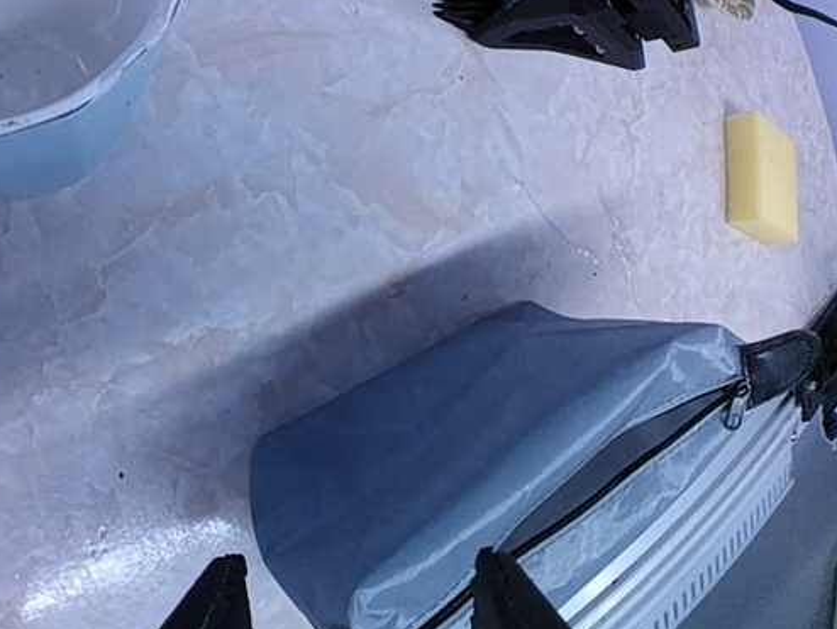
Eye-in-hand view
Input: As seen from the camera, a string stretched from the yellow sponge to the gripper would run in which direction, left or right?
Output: Left.
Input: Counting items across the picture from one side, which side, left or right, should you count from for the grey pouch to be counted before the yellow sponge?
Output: Left.
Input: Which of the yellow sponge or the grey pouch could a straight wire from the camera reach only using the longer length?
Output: The yellow sponge.
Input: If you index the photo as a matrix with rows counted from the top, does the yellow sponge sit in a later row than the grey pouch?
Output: No.
